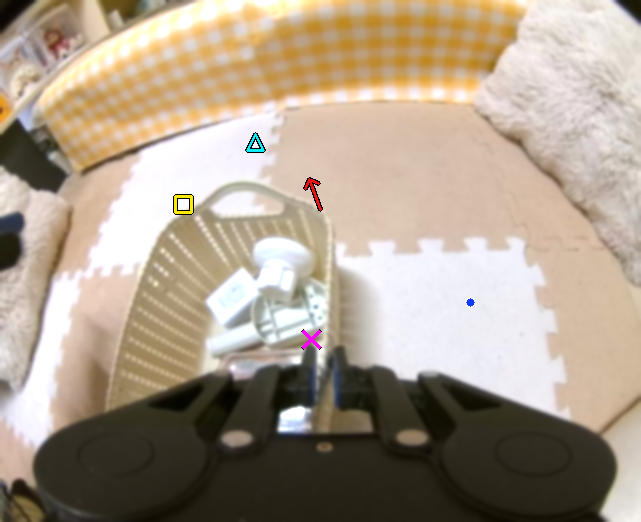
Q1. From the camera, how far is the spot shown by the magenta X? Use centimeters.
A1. Seen from the camera, the spot shown by the magenta X lies at a depth of 24.2 centimeters.

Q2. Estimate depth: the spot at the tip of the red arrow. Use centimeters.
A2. The distance from the camera to the spot at the tip of the red arrow is 33.9 centimeters.

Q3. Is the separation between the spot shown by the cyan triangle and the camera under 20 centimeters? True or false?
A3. False.

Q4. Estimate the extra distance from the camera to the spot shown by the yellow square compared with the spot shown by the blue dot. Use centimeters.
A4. The depth gap between the spot shown by the blue dot and the farther spot shown by the yellow square is 11.9 centimeters.

